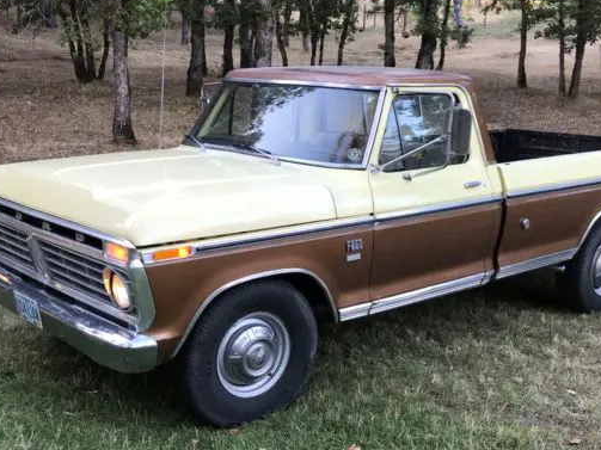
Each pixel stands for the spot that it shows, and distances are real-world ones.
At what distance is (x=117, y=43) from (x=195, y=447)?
1094cm

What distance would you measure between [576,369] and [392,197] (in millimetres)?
1785

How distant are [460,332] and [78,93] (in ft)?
58.8

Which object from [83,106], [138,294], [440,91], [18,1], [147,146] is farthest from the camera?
[18,1]

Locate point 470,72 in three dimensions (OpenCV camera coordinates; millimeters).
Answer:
(7472, -6736, 32729)

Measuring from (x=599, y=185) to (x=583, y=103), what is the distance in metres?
18.3

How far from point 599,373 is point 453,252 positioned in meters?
1.28

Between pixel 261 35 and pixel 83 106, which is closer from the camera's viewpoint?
pixel 261 35

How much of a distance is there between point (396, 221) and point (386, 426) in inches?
48.5

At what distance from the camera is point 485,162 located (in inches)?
204

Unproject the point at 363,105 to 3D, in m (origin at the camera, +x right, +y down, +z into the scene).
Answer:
(0.40, -0.75, 4.67)

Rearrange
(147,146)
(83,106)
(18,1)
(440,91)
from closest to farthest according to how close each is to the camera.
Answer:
(440,91) → (147,146) → (83,106) → (18,1)

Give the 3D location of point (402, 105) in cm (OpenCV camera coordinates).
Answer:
(65, -76, 477)

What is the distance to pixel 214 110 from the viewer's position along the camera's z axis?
5.40m

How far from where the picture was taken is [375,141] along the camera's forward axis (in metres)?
4.56

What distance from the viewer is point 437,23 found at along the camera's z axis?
2174cm

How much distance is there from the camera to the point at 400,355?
5.19 metres

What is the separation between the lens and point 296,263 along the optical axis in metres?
4.10

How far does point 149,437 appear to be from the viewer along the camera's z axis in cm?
395

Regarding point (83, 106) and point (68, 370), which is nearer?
point (68, 370)

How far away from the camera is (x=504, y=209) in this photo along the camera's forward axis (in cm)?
522

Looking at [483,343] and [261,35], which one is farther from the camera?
[261,35]

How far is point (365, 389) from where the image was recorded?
15.1ft
